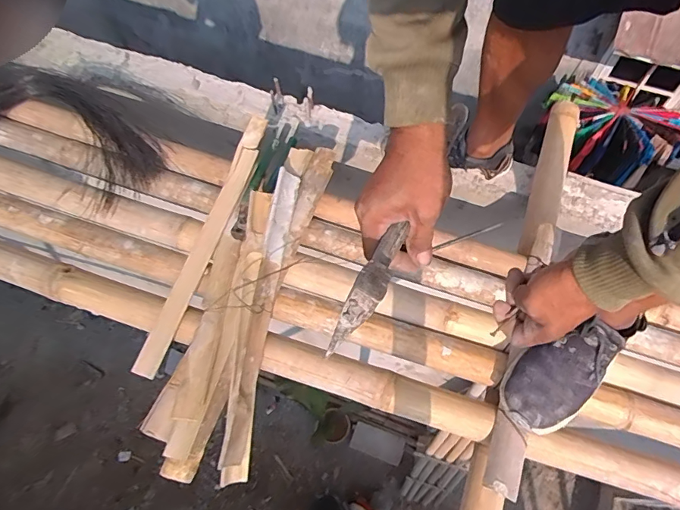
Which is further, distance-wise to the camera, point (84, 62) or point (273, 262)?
point (84, 62)

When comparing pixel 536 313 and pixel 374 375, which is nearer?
pixel 536 313

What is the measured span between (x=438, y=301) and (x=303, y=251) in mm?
249

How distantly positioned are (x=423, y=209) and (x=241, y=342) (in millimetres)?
405

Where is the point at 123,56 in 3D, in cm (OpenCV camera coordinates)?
(-54.3, -50.5, 119.9)

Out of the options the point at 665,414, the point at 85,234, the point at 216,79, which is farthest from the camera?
the point at 216,79

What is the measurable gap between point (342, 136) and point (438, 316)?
1.748ft

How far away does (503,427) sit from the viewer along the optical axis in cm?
67.1

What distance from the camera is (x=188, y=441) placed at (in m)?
0.677

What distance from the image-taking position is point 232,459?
2.229ft

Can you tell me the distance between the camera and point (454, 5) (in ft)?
1.226

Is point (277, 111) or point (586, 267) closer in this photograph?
point (586, 267)

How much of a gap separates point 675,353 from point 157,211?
3.021ft

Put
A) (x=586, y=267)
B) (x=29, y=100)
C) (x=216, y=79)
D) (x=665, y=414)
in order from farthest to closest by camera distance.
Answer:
1. (x=216, y=79)
2. (x=29, y=100)
3. (x=665, y=414)
4. (x=586, y=267)

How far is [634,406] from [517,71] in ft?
1.858

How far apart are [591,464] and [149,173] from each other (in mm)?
898

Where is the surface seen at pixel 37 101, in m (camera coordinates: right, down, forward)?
(-0.593, -0.303, 0.950)

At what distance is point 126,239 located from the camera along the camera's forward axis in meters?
0.821

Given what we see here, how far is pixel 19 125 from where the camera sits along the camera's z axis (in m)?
0.953

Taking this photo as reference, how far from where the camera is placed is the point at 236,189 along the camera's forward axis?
0.835 meters

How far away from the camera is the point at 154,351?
0.732 meters

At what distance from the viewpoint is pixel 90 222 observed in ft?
2.773

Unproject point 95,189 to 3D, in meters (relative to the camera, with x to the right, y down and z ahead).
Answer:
(-0.431, -0.117, 0.849)
